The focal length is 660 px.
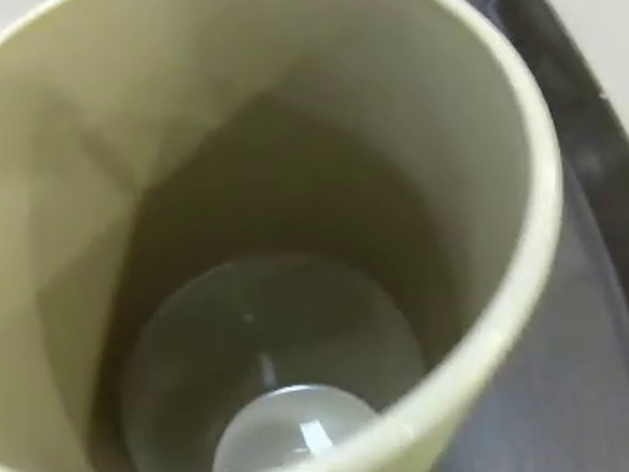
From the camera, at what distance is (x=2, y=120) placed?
9.3 centimetres

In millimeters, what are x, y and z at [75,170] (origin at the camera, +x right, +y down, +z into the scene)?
(-41, -12, 108)

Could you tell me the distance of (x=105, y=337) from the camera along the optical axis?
13.2 cm

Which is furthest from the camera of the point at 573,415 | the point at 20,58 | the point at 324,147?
the point at 573,415

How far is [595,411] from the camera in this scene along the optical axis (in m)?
0.208

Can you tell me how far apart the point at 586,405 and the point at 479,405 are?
0.039 metres

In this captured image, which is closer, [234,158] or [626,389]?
[234,158]

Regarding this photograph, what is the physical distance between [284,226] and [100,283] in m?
0.042

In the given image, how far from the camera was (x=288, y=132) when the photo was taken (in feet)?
0.397

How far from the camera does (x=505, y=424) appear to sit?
209 millimetres

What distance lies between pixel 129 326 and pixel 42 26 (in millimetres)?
71

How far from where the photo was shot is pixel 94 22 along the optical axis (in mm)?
97

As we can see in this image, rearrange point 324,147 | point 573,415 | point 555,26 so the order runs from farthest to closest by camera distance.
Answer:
point 555,26 > point 573,415 > point 324,147

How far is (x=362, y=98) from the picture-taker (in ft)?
0.356

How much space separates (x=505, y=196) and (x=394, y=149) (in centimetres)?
3.1

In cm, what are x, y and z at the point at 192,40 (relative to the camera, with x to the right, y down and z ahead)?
(-2.0, -3.3, 10.6)

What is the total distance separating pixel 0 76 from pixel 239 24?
0.128 ft

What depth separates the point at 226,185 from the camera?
5.19 inches

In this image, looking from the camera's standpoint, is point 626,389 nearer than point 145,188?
No

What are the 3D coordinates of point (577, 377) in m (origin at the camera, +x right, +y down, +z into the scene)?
(0.094, 0.048, 0.216)

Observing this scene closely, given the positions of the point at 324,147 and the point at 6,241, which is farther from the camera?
the point at 324,147

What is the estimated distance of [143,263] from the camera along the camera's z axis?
134 mm

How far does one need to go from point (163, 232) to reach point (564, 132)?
0.678 feet
